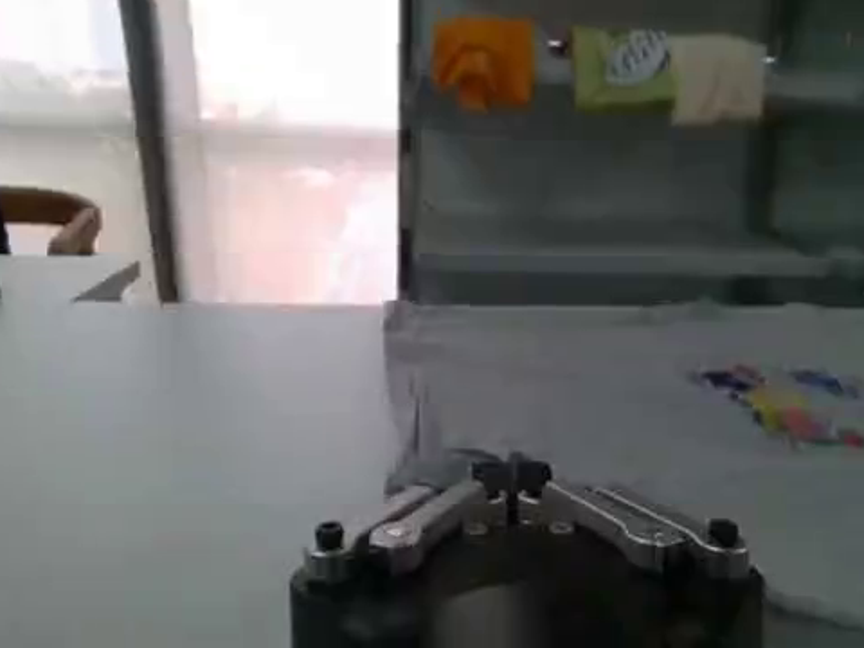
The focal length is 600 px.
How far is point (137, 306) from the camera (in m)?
0.612
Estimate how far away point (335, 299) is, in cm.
178.7
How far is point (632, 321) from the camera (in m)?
0.636
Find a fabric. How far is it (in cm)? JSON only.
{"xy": [483, 45], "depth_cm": 105.0}
